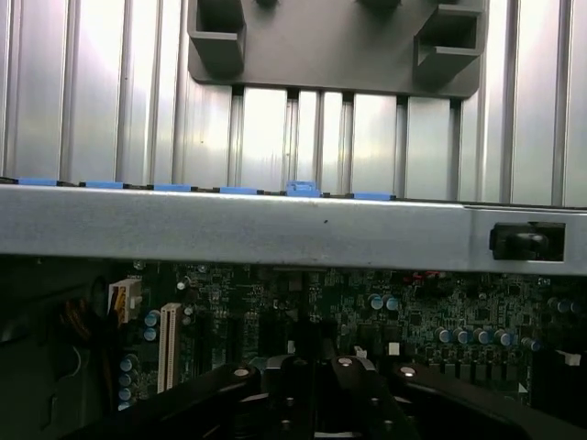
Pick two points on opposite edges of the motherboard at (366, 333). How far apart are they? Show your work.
True size ≈ 30.4 cm
Endpoints: (123, 335), (576, 332)
Apparent size = √((576 - 123)² + (335 - 332)²) = 453 px
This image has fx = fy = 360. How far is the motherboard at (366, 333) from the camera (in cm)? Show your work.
Depth = focal length × true size / apparent size = 360 × 30.4 / 453 = 24.2 cm
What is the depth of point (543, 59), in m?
0.27
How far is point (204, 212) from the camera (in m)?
0.09
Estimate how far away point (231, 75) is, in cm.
25.7
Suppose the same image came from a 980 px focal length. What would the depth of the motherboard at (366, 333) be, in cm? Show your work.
Depth = focal length × true size / apparent size = 980 × 30.4 / 453 = 65.8 cm
